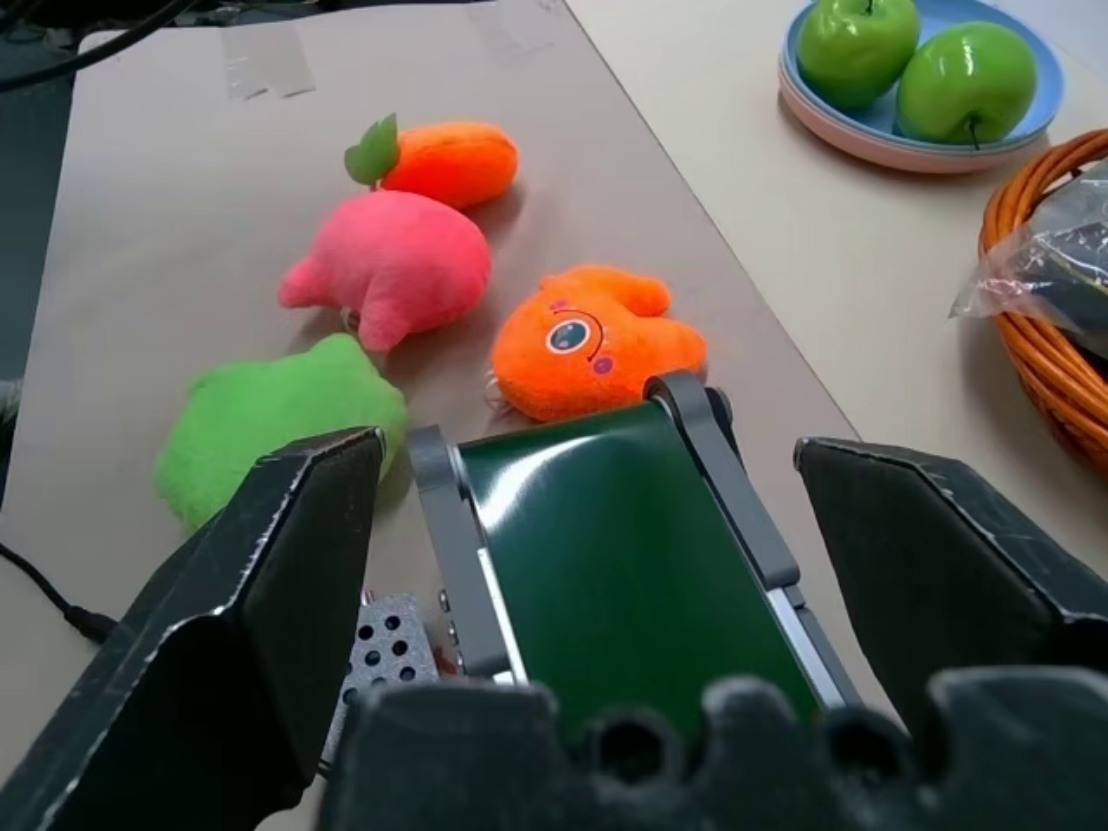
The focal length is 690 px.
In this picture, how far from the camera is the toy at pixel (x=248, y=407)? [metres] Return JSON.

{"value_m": 0.28}

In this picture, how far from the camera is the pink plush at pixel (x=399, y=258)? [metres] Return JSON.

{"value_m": 0.32}

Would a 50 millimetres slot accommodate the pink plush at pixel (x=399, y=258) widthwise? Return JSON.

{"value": false}

